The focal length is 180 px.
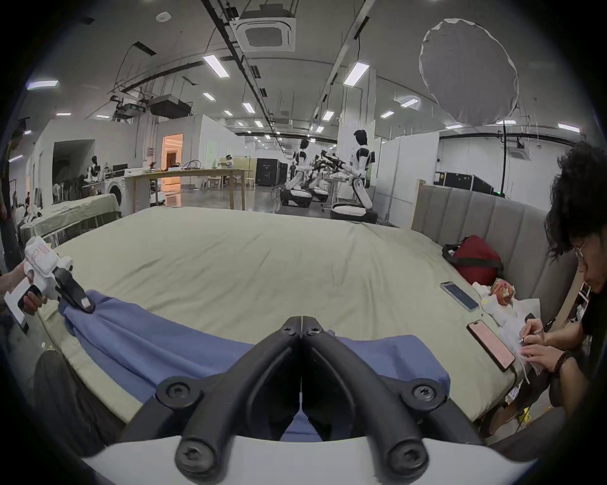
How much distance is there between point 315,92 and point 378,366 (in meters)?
8.963

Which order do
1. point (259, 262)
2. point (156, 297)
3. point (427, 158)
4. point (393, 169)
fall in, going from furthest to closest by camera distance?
point (393, 169) → point (427, 158) → point (259, 262) → point (156, 297)

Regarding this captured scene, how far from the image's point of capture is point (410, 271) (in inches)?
21.01

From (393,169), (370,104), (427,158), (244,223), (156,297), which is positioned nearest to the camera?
(156,297)

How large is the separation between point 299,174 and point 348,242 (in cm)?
338.7

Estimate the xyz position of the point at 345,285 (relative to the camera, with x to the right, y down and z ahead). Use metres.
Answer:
(0.104, 0.108, 0.430)

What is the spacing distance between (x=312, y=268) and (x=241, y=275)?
197 mm

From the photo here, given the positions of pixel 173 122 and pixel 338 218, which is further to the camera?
pixel 173 122

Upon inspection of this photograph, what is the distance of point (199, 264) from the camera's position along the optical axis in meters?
0.436

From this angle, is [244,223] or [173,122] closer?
[244,223]

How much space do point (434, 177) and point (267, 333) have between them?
2.978 m

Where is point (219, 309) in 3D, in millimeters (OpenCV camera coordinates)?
(-158, 126, 298)

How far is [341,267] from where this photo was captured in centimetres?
52.3

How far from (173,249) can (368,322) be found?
1.956ft

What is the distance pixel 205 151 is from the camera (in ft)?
19.749

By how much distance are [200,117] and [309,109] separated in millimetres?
5243

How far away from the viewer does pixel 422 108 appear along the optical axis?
5.183 meters

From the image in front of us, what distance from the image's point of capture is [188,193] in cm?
527.8

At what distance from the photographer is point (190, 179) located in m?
6.005

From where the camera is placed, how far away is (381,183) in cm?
361.4

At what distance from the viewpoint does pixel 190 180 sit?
19.752 feet

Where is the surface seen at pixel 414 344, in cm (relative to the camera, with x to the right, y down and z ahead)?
(19.1, 17.4, 23.6)

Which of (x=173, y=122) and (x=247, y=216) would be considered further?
(x=173, y=122)
